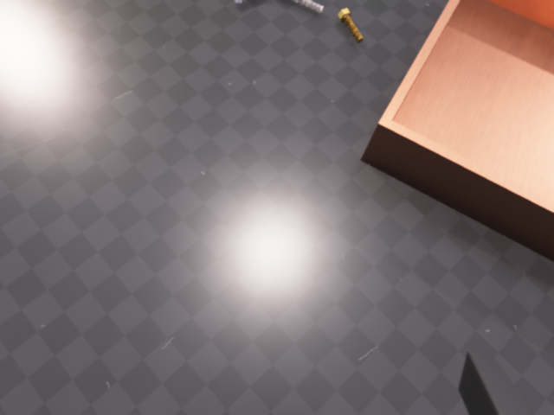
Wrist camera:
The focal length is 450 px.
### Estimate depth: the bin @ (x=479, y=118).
364 millimeters.

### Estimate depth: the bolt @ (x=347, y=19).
391 millimeters.

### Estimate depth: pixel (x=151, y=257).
306 millimeters.

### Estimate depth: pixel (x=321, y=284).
306 millimeters.

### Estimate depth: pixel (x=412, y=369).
289 millimeters.

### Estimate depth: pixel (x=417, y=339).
297 millimeters.

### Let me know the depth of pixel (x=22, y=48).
About 365 millimeters.

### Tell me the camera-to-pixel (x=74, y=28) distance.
Somewhere near 376 millimeters.

